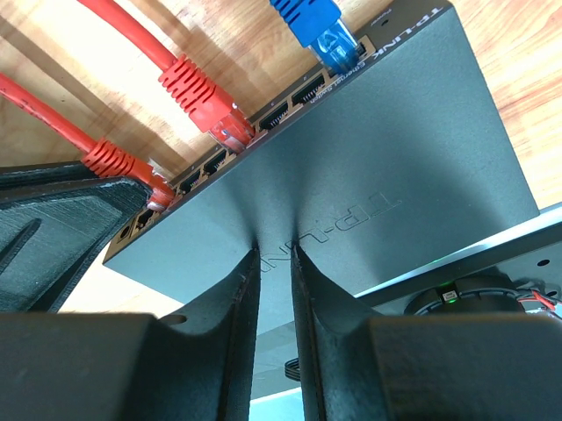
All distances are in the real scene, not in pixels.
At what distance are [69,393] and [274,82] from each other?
0.357ft

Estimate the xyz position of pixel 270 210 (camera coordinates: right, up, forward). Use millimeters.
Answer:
(-3, -1, 129)

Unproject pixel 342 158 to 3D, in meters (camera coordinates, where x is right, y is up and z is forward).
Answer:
(0.021, 0.017, 0.112)

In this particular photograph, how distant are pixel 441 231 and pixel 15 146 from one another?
0.171 meters

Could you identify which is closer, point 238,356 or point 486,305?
point 238,356

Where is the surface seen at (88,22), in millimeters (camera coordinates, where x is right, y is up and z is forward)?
(-58, 57, 103)

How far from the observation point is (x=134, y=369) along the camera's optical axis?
0.102ft

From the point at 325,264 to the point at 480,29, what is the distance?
4.06 inches

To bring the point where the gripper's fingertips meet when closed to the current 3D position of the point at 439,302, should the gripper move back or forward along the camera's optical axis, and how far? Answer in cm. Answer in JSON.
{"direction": "forward", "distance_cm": 4.2}

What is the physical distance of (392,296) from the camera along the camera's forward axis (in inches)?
8.26

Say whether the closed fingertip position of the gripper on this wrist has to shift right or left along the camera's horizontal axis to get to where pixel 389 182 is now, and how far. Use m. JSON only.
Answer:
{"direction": "right", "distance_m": 0.040}

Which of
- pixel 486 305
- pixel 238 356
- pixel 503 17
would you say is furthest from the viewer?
pixel 486 305

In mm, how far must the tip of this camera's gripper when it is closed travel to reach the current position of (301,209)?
31

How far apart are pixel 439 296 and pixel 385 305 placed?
0.114 feet

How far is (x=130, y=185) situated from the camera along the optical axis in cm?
12.0

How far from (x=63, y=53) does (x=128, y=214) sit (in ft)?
0.186

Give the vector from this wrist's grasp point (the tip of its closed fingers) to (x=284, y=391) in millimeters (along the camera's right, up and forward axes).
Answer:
(8, -156, 176)

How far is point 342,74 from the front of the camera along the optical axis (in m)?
0.098

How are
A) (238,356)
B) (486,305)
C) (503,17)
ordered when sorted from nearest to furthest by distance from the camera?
(238,356) → (503,17) → (486,305)

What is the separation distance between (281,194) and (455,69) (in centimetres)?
6.5

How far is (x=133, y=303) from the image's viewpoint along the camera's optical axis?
0.715 feet

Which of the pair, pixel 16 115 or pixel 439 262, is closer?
pixel 16 115

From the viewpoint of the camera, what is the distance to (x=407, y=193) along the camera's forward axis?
4.77 inches

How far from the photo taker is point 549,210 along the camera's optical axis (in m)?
0.169

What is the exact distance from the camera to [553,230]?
0.175 meters

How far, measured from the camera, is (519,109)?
0.129 meters

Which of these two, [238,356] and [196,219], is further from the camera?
[196,219]
